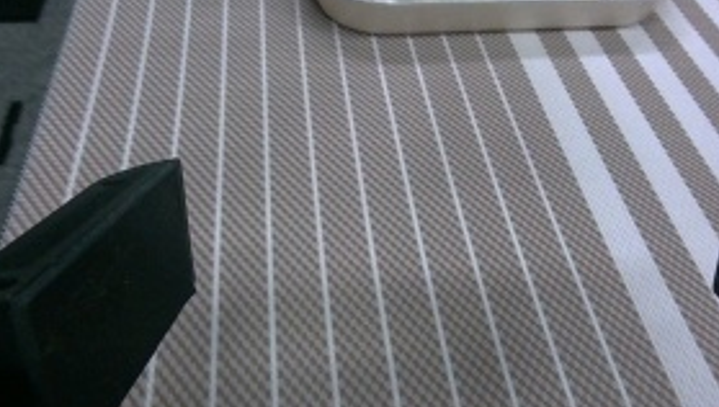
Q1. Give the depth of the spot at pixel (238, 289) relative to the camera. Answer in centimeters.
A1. 13.7

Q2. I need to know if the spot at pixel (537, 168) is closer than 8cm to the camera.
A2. No

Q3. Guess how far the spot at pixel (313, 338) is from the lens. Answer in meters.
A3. 0.130

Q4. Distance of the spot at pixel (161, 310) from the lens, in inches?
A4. 3.4

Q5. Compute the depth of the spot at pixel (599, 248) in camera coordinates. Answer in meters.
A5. 0.147

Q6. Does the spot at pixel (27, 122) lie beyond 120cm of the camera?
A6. No

